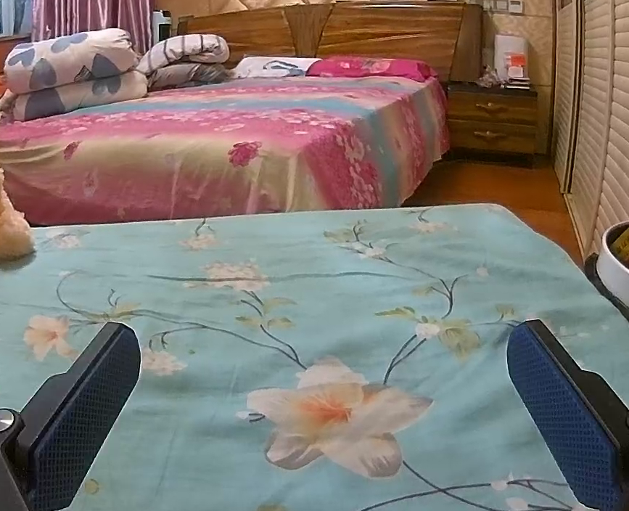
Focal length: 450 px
I want to know how far the spot seen at (244, 294) is from the camera. Use centimetres. -> 40.7
Camera distance of pixel (377, 35), in centimetres? -> 223.0
I want to know how far the bed seen at (230, 150) is from the camera. Use centimetres. -> 90.2
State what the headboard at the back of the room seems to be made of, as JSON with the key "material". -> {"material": "wood"}
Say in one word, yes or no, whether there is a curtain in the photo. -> Yes
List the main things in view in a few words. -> Bed, rolled bedding, pillows, nightstand, curtain, floral cloth, louvered doors, gripper fingers
Tell me the distance from the viewpoint to pixel (93, 101). Use centimetres. -> 161.2
